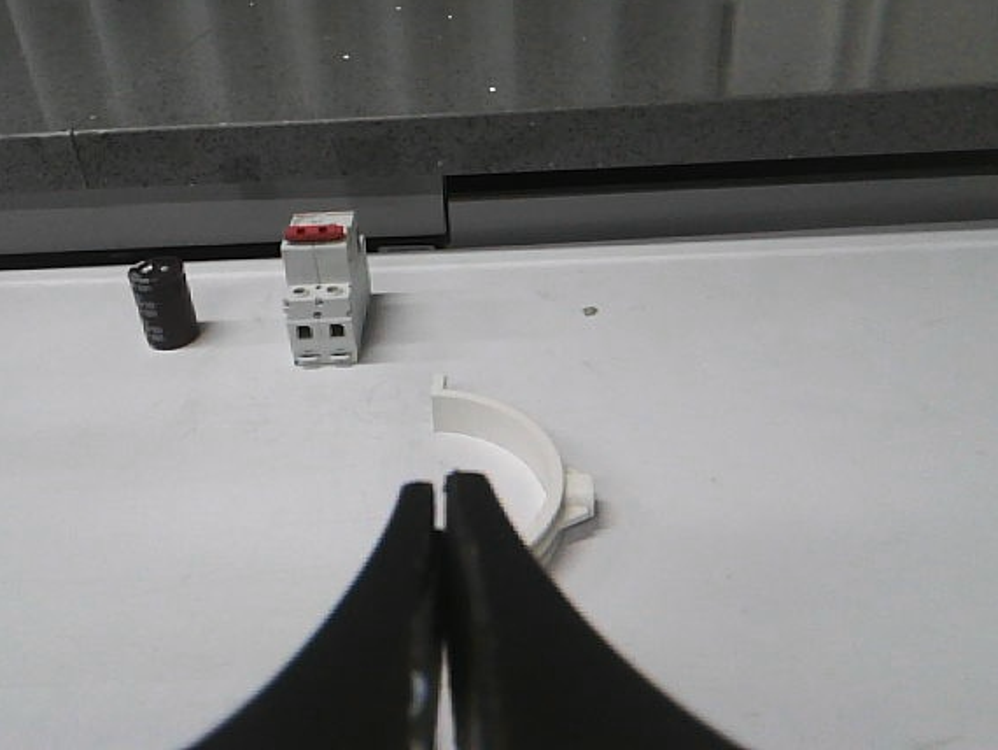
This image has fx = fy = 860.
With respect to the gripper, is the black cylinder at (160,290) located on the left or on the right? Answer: left
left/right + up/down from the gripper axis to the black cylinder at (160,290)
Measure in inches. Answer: left by 6.1in, down by 3.3in
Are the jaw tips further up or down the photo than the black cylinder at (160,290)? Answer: down
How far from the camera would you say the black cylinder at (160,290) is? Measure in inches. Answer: approximately 18.5in
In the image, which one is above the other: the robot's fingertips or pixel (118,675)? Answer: the robot's fingertips
